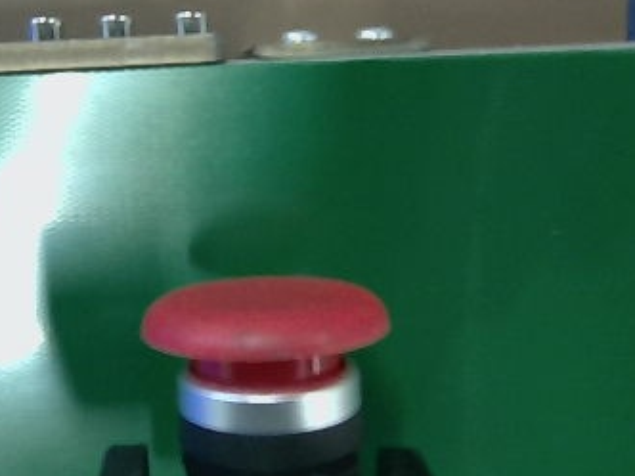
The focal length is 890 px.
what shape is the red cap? Wide, rounded mushroom shape
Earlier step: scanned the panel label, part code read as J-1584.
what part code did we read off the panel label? J-1584
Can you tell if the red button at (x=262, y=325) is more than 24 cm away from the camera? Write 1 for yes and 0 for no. 0
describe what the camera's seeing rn A red mushroom-style push button with a silver collar and black base sits in front of a shiny green surface, with metal strips and fasteners along the top.
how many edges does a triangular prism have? A triangular prism has nine edges.
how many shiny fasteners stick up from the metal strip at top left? Three
